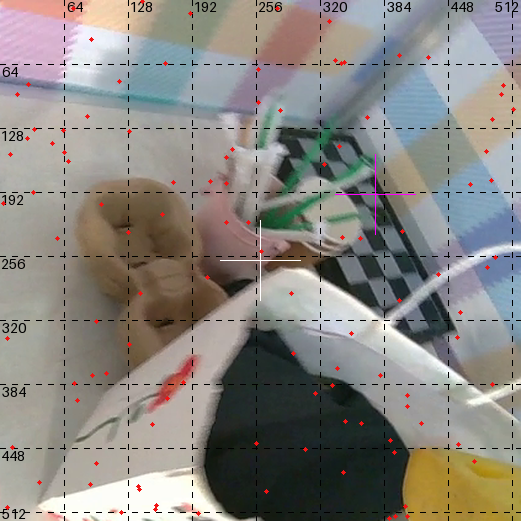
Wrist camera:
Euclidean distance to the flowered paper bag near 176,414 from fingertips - 5.0 inches
